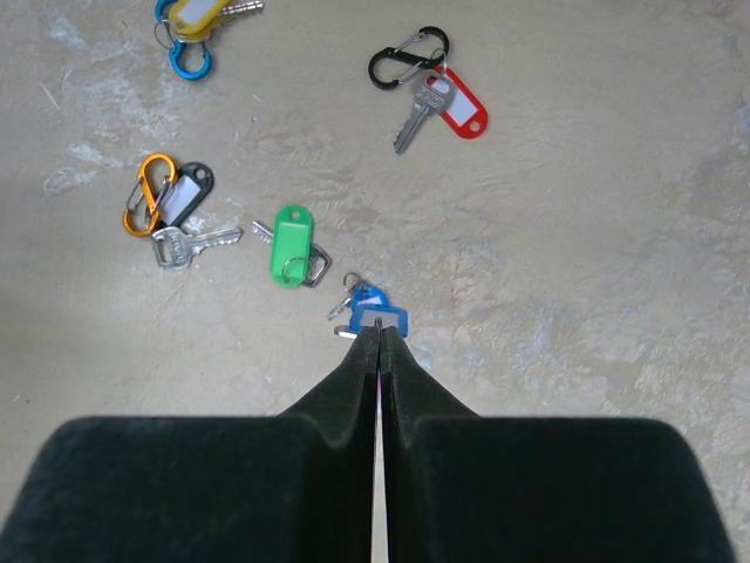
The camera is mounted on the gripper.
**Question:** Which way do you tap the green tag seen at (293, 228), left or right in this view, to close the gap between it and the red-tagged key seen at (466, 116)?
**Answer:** Right

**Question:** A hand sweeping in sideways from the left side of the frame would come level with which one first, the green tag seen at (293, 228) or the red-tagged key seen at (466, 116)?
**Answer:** The green tag

